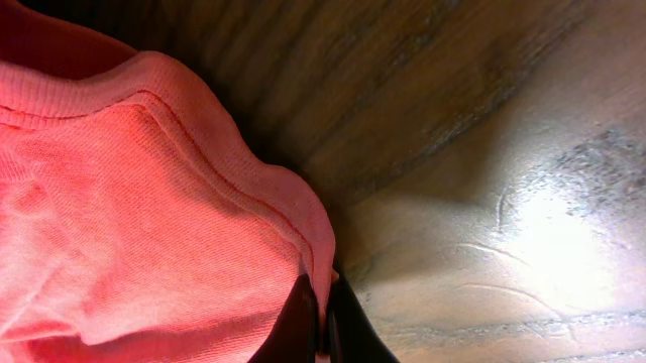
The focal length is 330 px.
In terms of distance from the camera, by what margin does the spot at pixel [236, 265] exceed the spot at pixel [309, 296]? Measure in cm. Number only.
2
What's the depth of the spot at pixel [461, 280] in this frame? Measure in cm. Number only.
8
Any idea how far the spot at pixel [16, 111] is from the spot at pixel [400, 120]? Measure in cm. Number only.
9
